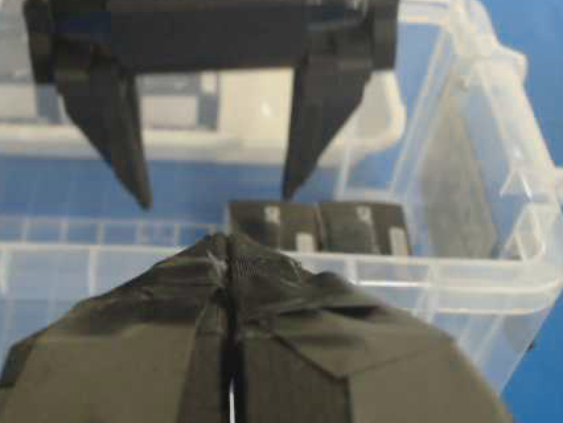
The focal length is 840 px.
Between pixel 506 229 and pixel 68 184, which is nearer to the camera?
pixel 506 229

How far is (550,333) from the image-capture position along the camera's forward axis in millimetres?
462

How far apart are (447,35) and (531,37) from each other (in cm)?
27.3

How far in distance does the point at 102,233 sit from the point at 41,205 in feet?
0.136

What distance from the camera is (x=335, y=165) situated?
0.498 metres

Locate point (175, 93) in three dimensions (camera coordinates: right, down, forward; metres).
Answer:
(-0.059, -0.066, 0.467)

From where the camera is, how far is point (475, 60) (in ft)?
1.278

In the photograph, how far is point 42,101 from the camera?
0.458 metres

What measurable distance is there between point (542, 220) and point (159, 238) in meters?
0.233

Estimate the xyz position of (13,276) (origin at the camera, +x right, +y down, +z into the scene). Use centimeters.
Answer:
(-9.3, 2.3, 28.9)

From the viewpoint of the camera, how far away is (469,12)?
0.410 metres

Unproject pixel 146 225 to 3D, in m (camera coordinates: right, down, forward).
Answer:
(-0.079, 0.008, 0.486)

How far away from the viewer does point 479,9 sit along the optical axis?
412 millimetres

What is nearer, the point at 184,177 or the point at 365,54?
the point at 365,54

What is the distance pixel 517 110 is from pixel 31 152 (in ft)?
0.897

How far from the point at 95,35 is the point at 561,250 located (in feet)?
0.602

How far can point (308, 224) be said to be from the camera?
459 mm

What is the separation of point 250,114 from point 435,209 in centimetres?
12.1

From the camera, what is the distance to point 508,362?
34.6 centimetres

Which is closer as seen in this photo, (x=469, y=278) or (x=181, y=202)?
(x=469, y=278)

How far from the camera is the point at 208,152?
503 mm
